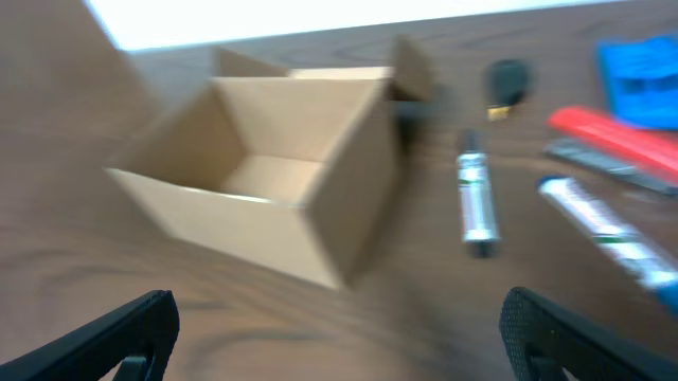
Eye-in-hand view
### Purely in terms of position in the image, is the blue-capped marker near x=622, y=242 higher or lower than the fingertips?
higher

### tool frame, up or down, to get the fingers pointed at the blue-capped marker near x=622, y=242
down

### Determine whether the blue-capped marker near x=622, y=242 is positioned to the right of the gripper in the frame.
yes

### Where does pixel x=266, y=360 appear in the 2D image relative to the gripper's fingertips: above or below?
below

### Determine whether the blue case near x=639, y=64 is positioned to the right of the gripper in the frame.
yes

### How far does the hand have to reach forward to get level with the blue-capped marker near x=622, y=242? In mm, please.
110 mm

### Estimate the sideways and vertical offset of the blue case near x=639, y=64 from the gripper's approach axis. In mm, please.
274 mm to the right, 46 mm up

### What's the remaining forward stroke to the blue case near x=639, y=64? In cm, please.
26 cm

